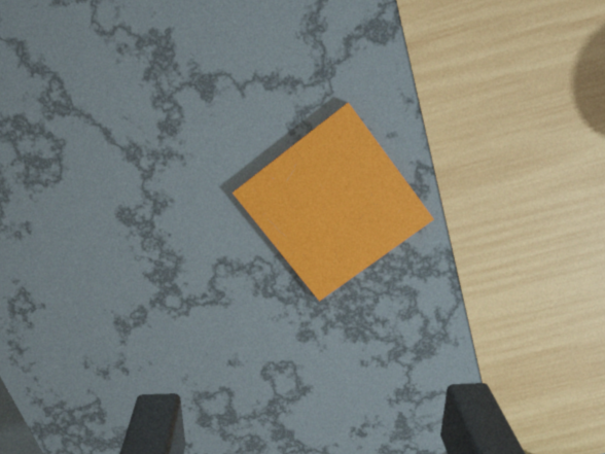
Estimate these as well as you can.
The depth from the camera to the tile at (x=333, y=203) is 37.9 cm.
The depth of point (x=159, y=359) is 41.6 cm.
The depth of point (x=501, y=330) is 40.5 cm.
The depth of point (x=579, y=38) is 35.7 cm.
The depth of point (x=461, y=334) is 40.7 cm.
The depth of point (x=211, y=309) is 40.6 cm.
